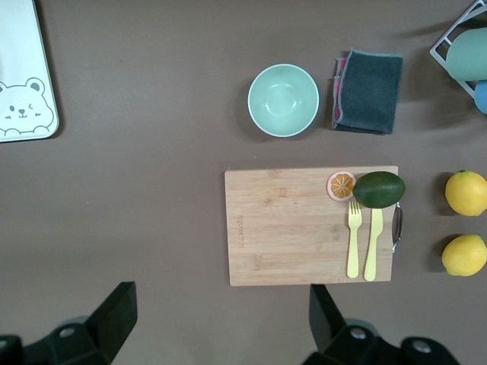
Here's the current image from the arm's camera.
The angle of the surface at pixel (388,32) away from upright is 90 degrees.
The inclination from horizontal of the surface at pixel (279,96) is 4 degrees.
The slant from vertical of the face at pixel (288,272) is 89 degrees.
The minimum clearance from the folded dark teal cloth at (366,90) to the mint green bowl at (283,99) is 1.4 in.
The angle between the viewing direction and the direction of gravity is 10 degrees.
